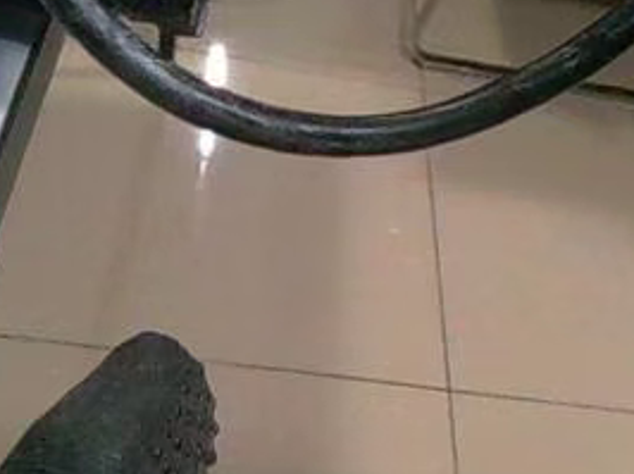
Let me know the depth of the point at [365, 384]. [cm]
around 102.9 cm

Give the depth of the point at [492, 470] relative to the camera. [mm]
around 989 mm

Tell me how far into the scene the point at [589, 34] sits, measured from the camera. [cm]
around 12.7 cm

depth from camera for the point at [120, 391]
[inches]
around 3.4 in

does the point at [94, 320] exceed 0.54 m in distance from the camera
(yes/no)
yes

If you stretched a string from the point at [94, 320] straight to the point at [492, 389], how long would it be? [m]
around 0.434 m

